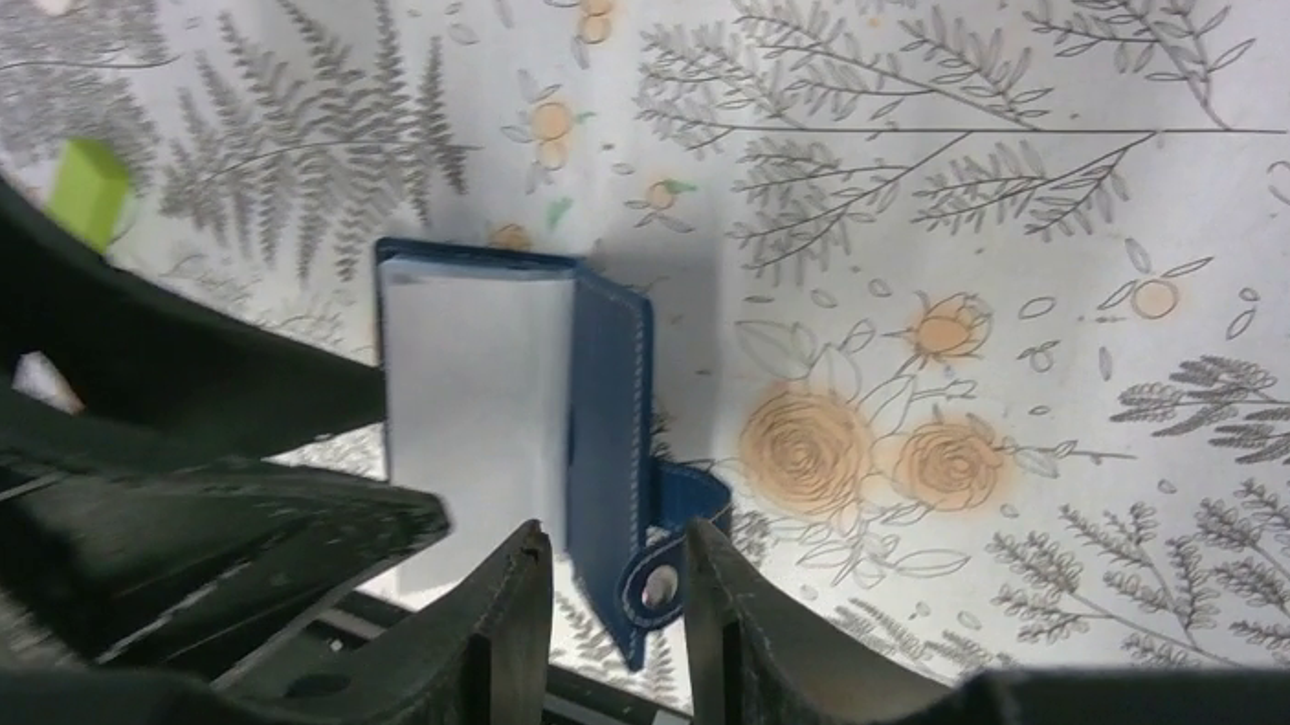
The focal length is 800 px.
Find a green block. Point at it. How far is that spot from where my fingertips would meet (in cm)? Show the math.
Where the fingertips would meet: at (616, 536), depth ≈ 14.9 cm
Green block: at (94, 184), depth ≈ 32.4 cm
Ahead = object depth − fingertip depth = 32.4 − 14.9 = 17.5 cm
Right of the fingertips ≈ -21.6 cm
Down from the fingertips ≈ -12.3 cm
Total distance = √(ahead² + right² + down²) = √(17.5² + (-21.6)² + (-12.3)²) = 30.4 cm
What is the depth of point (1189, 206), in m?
0.18
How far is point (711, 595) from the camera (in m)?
0.11
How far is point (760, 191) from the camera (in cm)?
22.4
